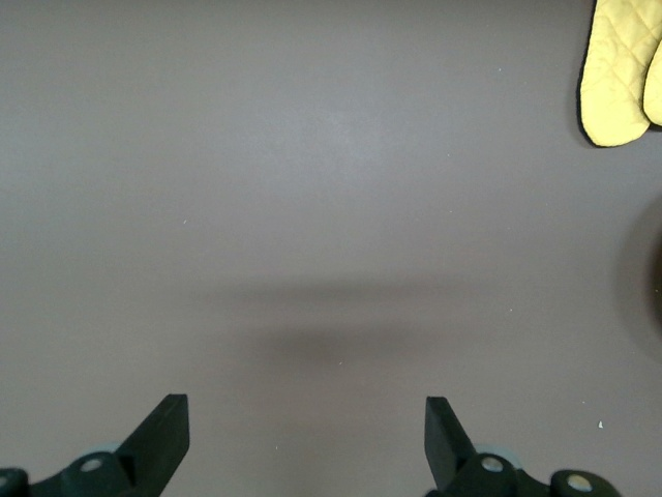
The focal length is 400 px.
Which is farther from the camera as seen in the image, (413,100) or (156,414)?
(413,100)

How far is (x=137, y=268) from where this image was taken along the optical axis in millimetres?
563

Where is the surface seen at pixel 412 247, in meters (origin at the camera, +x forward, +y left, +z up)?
(0.554, -0.108, 0.007)

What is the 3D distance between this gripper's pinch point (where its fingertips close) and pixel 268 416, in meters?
0.465

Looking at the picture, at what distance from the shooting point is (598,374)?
57.6 centimetres

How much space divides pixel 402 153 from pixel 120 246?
412 millimetres

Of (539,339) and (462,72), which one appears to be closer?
(462,72)

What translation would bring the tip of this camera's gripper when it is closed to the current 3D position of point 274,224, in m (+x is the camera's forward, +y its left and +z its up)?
(0.386, 0.071, 0.102)

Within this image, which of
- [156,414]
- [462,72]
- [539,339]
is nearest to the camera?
[156,414]

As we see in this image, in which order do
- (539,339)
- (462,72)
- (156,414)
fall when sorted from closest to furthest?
(156,414) < (462,72) < (539,339)

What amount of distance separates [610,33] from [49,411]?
940 millimetres

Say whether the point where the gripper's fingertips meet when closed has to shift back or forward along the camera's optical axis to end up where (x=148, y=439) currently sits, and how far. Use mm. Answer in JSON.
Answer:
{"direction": "back", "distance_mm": 46}

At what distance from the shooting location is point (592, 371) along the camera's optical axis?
0.575m

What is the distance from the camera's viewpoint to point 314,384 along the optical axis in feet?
1.896

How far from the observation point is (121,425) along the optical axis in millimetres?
592

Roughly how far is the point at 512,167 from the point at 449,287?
0.184m

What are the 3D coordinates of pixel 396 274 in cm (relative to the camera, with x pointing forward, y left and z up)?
(55.8, -8.7, -3.0)

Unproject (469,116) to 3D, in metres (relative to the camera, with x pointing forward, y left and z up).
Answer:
(0.533, -0.180, 0.182)

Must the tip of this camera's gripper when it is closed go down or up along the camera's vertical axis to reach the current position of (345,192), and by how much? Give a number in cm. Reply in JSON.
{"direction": "up", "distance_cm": 14.5}

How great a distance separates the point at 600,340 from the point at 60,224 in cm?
78.3

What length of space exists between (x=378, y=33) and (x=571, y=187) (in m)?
0.333

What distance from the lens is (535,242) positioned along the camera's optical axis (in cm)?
55.3

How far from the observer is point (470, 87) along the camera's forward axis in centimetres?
52.8

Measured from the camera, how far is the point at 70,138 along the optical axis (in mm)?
542

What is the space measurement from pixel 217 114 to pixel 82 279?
0.303 metres

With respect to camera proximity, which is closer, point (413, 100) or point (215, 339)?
point (413, 100)

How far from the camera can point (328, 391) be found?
22.81 inches
